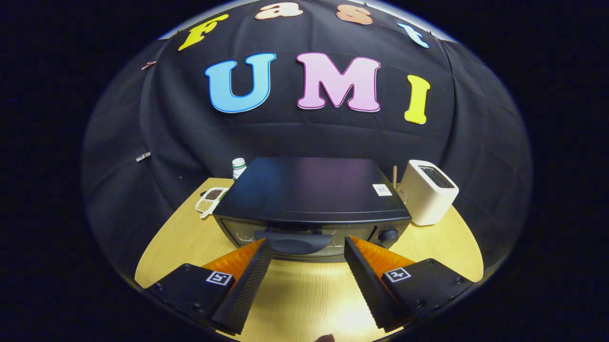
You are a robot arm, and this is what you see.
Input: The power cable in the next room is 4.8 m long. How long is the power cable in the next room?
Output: The power cable in the next room is 4.8 m long.
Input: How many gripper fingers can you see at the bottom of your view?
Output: I can see two gripper fingers.
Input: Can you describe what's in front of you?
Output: I'm facing a light wooden table with a dark, boxy appliance in the middle and a few smaller items on either side of it. Behind the table hangs a dark cloth decorated with big colourful letters. My gripper's two fingers reach in from the bottom of the view.
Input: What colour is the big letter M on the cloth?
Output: The big letter M is pink.
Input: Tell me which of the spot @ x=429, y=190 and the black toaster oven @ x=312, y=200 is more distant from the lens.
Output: spot @ x=429, y=190
